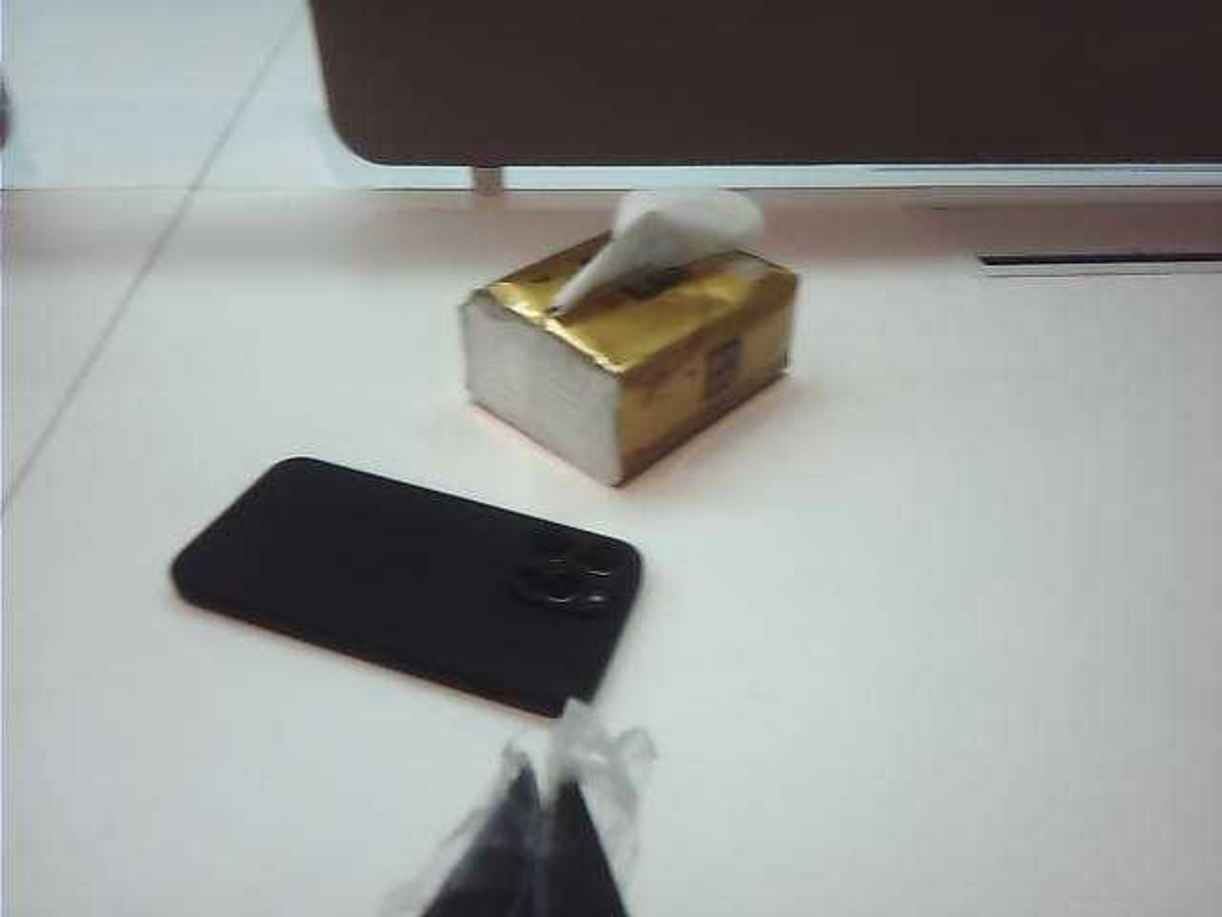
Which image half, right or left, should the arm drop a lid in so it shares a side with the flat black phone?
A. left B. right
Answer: A
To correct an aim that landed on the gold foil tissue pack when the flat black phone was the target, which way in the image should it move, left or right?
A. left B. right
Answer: A
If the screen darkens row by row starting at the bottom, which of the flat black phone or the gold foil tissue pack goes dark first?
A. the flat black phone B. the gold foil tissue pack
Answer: A
